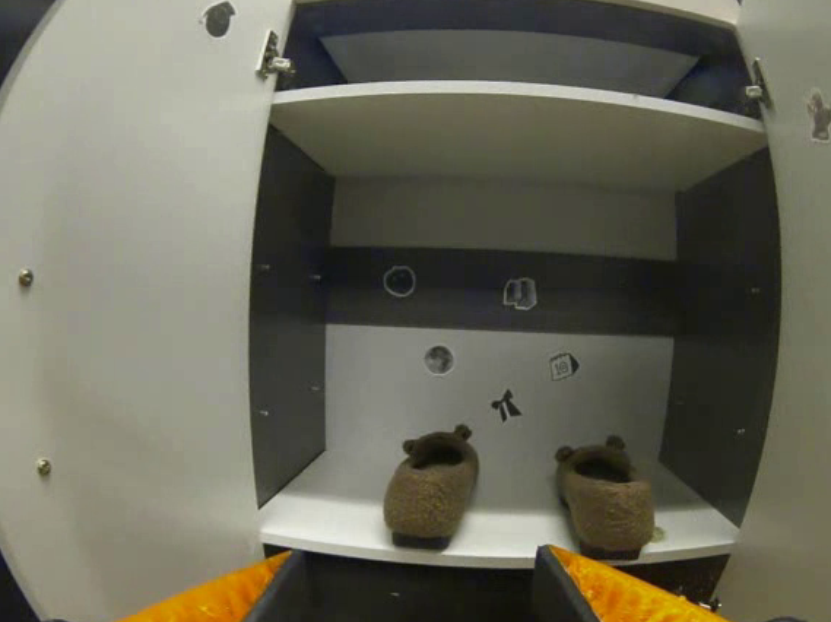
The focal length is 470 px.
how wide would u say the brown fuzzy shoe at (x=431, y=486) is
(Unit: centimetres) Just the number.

7.3

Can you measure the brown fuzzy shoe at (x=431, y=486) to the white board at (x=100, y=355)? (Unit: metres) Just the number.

0.297

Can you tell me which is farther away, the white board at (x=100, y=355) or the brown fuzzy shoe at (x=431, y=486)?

brown fuzzy shoe

